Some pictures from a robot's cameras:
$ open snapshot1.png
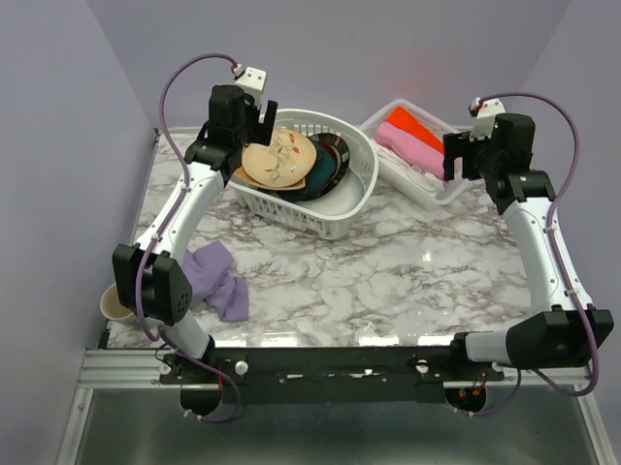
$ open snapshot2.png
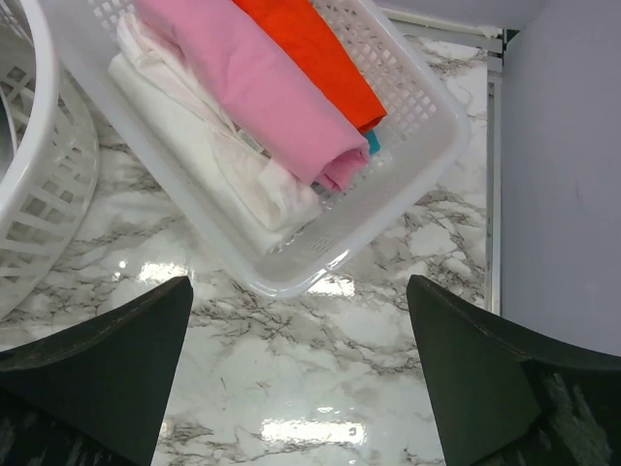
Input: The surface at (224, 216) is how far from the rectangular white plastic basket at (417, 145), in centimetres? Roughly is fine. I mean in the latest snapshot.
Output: 21 centimetres
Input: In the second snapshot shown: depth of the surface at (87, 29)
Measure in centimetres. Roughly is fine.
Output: 39 centimetres
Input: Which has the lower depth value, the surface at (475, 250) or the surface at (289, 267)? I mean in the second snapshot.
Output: the surface at (289, 267)
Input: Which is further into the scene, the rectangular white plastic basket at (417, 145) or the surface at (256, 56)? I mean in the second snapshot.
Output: the rectangular white plastic basket at (417, 145)
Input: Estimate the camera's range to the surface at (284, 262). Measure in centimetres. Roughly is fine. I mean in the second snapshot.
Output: 39 centimetres
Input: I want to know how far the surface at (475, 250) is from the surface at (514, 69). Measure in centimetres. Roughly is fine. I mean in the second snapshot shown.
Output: 26 centimetres
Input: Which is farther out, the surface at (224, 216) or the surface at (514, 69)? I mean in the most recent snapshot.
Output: the surface at (514, 69)
